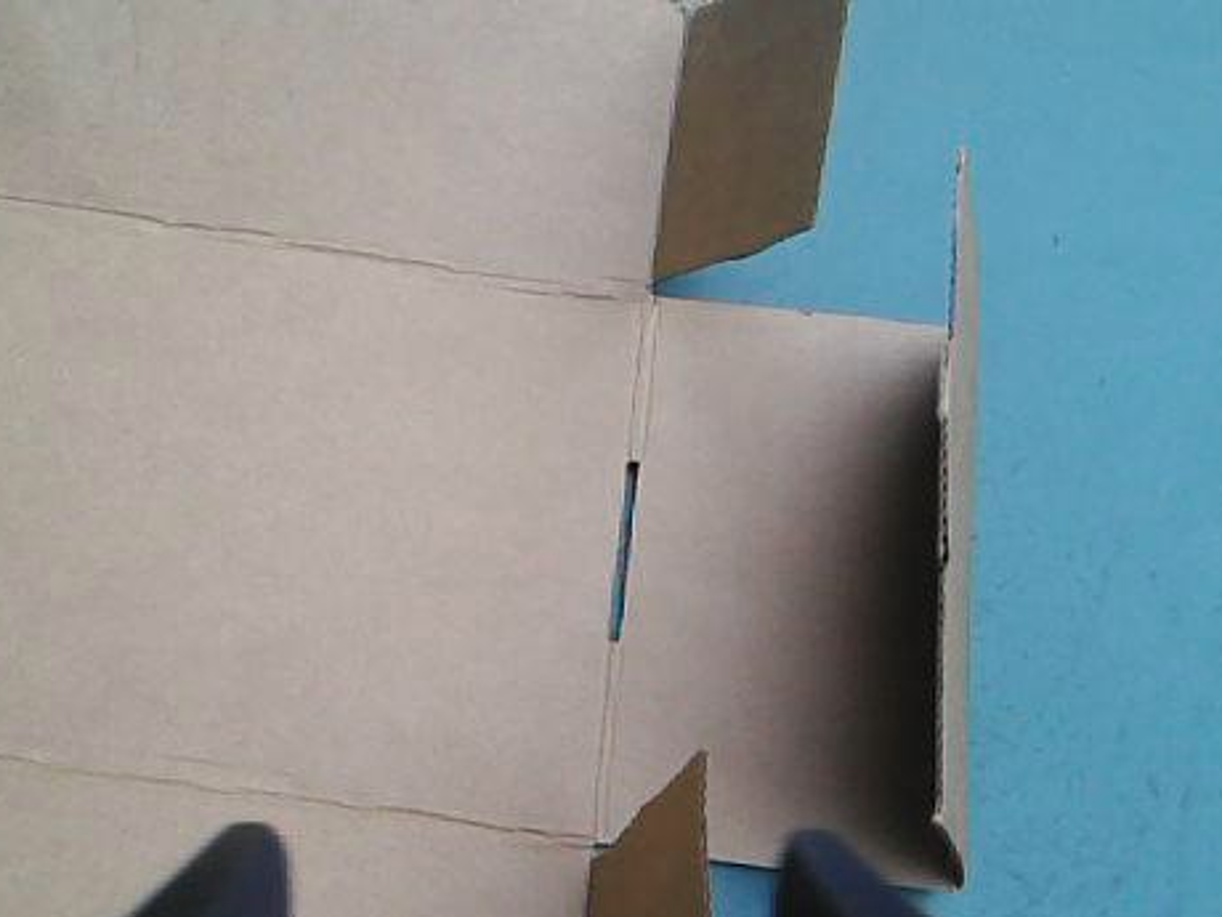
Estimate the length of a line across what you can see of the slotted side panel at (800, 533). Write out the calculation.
Real size ≈ 18.1 cm
Edge pixels: (771, 862), (820, 316)
Size in the image = √((820 − 771)² + (862 − 316)²) = 548 px
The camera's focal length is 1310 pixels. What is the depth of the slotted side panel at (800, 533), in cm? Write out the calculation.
Distance from the camera = focal length × real size / size in the image = 1310 × 18.1 / 548 = 43.3 cm
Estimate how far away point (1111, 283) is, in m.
0.45
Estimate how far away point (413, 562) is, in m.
0.40
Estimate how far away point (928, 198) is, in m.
0.46
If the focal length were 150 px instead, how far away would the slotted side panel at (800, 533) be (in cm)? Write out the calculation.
Distance from the camera = focal length × real size / size in the image = 150 × 18.1 / 548 = 5.0 cm
